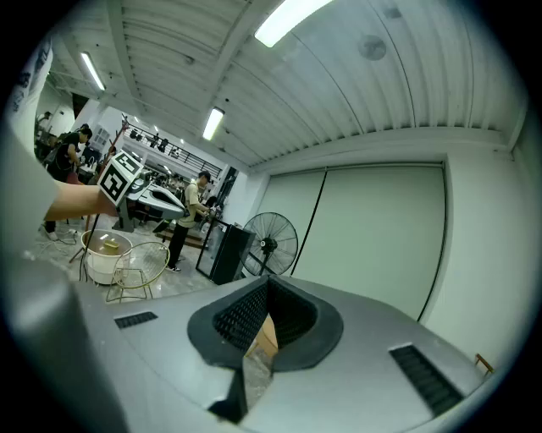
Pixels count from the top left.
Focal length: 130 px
What's the z-distance of point (308,127) from the camera?

172 cm.

Camera distance of point (358,127)?

132 cm.

Camera distance of point (245,164)?

401 cm.

Say how far point (306,189) is from point (245,164).

255 cm.

camera to point (209,265) longer than camera to point (157,267)?

Yep.

